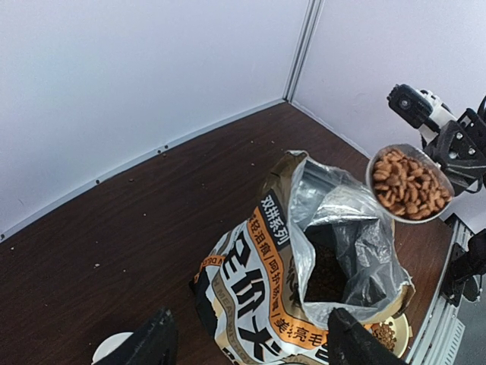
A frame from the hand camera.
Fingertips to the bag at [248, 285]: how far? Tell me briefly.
It measures 4.4 inches.
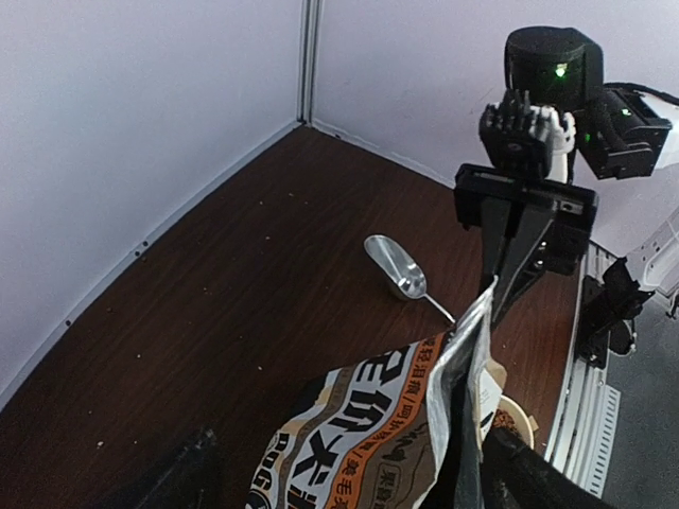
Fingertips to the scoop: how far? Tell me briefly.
It measures 17.1 inches.
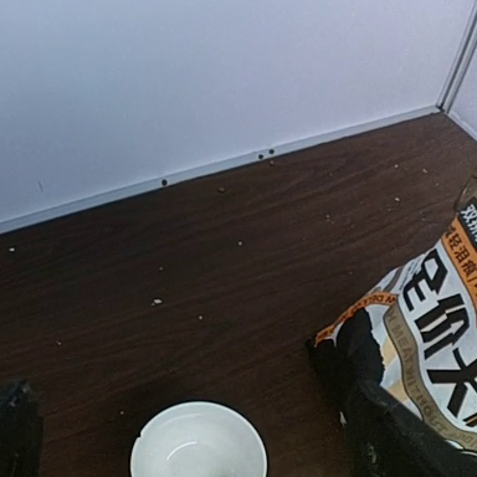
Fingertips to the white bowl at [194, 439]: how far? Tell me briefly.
It measures 12.5 inches.
